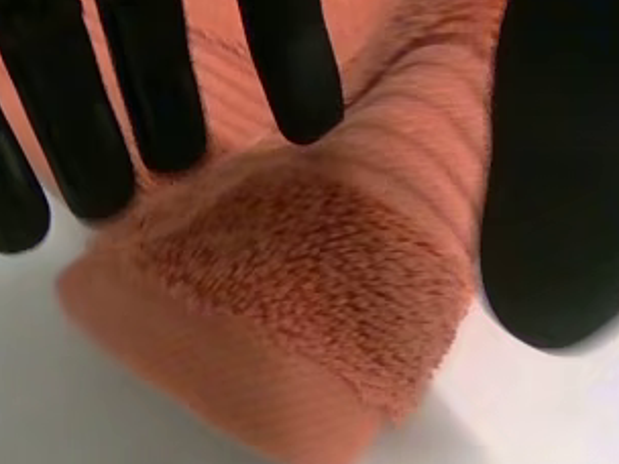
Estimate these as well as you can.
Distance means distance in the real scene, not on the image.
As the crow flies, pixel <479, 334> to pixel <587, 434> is 2.8 cm.
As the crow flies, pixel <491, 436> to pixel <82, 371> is 8.4 cm.
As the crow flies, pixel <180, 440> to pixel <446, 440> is 5.0 cm.
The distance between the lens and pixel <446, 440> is 14.6 cm.
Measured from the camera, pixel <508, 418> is 14.8 cm away.
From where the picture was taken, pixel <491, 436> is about 14.6 cm away.
